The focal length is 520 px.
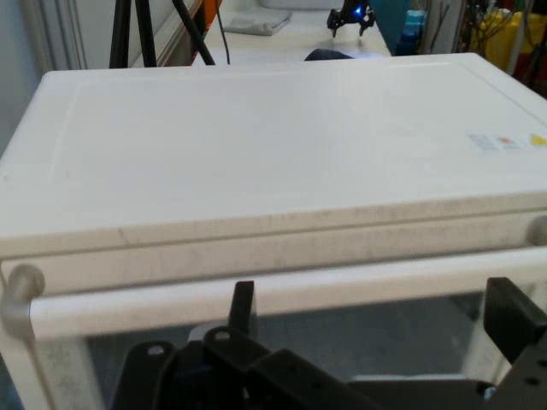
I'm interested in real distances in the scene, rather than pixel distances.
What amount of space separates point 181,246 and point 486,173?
0.751ft

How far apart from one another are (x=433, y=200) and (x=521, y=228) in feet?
0.24

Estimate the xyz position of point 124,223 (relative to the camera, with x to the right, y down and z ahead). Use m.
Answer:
(-0.096, 0.012, 0.333)

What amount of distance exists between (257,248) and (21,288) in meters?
0.15

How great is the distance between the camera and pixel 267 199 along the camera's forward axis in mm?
359

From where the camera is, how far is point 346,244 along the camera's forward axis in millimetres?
365

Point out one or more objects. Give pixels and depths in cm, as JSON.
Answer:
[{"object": "smooth round bar handle", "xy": [282, 291], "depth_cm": 31.6}]

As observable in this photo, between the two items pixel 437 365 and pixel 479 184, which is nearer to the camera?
pixel 479 184

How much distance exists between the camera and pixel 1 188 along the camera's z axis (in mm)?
365

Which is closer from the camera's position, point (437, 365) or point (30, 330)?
point (30, 330)

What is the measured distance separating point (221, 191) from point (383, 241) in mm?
120

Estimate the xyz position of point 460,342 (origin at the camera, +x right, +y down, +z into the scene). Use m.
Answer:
(0.173, 0.128, 0.484)

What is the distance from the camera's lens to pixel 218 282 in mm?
320

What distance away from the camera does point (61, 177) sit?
379 mm

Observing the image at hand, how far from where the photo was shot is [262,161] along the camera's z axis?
404 millimetres

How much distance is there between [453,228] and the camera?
14.65 inches

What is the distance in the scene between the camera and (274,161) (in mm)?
405

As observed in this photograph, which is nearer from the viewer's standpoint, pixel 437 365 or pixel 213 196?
pixel 213 196
